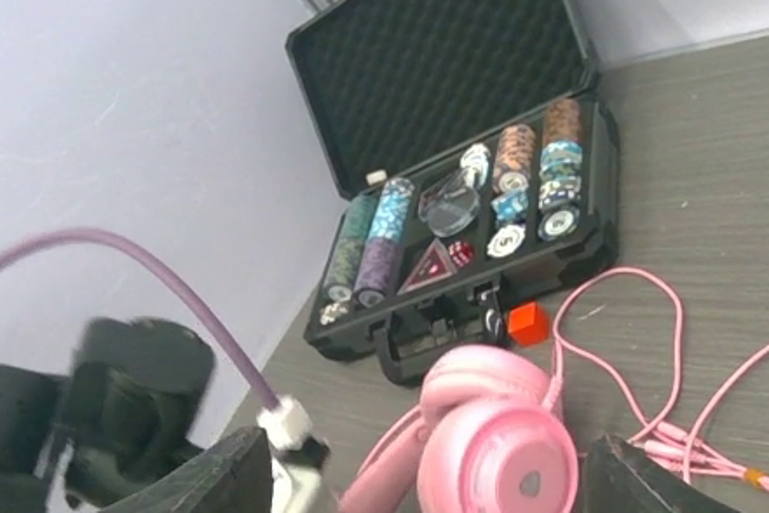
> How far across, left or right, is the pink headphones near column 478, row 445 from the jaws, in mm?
26 mm to the right
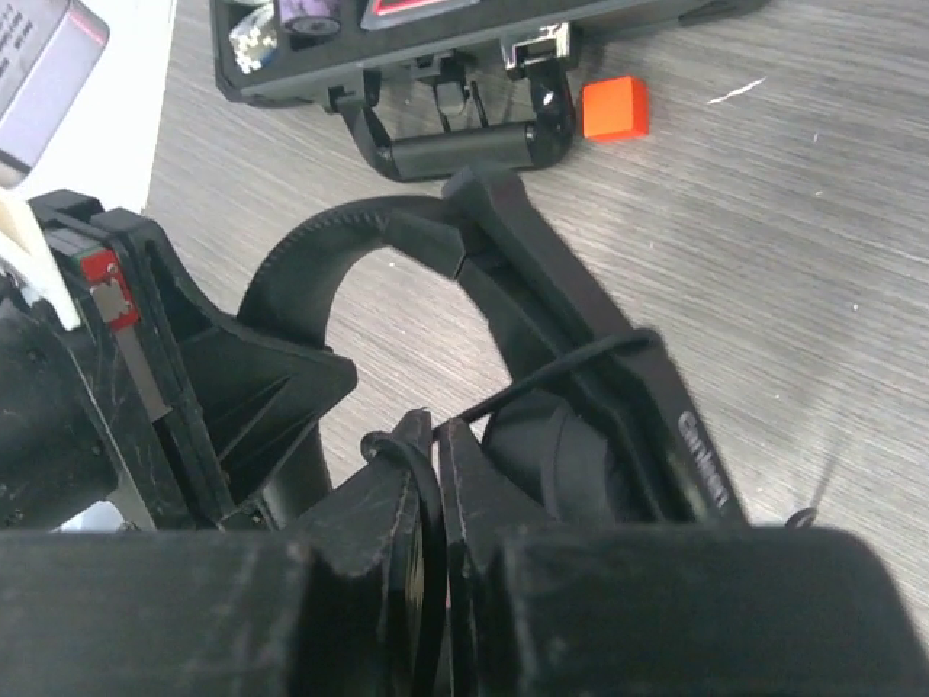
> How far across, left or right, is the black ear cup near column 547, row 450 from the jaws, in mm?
26 mm to the right
